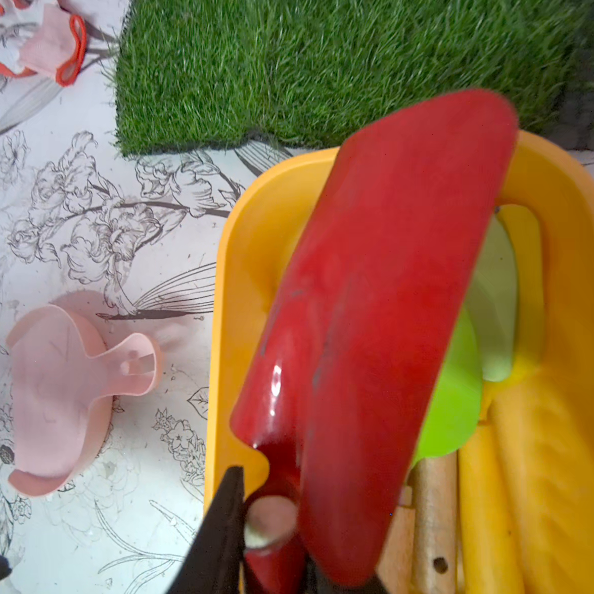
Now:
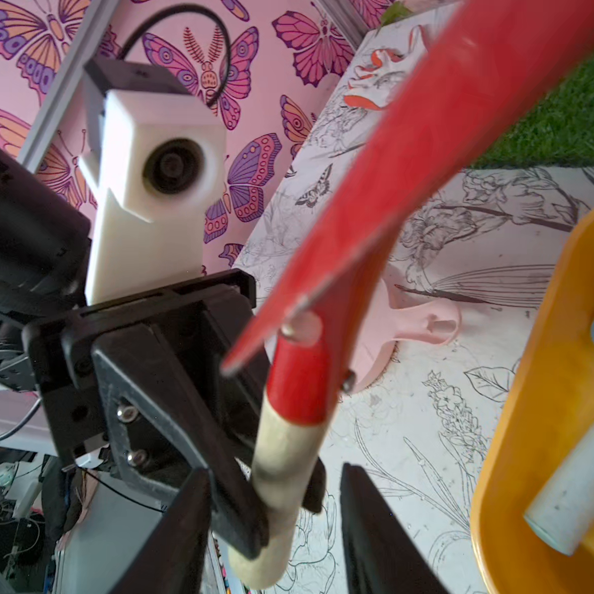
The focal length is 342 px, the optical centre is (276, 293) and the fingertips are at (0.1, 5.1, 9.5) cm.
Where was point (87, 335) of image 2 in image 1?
out of view
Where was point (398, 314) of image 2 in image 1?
[98, 362]
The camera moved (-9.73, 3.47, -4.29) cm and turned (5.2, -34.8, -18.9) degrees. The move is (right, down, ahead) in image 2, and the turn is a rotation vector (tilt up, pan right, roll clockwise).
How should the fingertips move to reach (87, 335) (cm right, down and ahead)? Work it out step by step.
Match in image 1: out of view, so can't triangulate
Depth by eye ≈ 10.9 cm
Right of the camera = (x − centre x) × depth / focal length = (87 − 276) × 10.9 / 342 = -6.0 cm
Down from the camera = (y − centre y) × depth / focal length = (335 − 293) × 10.9 / 342 = 1.3 cm
Offset = (right, down, depth) − fingertips = (-6.0, 1.3, 10.9) − (0.1, 5.1, 9.5) = (-6.1, -3.8, 1.4) cm
Between the fingers? no
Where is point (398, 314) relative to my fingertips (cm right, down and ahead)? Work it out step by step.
Match in image 1: (98, 362)
Lens distortion: small
Corrected for the turn = (98, 362) rotated by (-5.2, 34.8, 18.9) degrees = (300, 362)
Shift in x = 300 − 398 = -98 px
Pixels from centre = 300 − 276 = 24 px
Depth = (focal length × move right − pixels from centre × move ahead) / shift = (342 × (-9.73) − 24 × (-4.29)) / (-98) = (-3327.66 − (-102.96)) / (-98) = -3224.7 / (-98) = 32.9 cm
Right of the camera = (x − centre x) × depth / focal length = (398 − 276) × 32.9 / 342 = 11.7 cm
Down from the camera = (y − centre y) × depth / focal length = (314 − 293) × 32.9 / 342 = 2.0 cm
Offset = (right, down, depth) − fingertips = (11.7, 2.0, 32.9) − (0.1, 5.1, 9.5) = (11.6, -3.1, 23.4) cm
Between the fingers? no
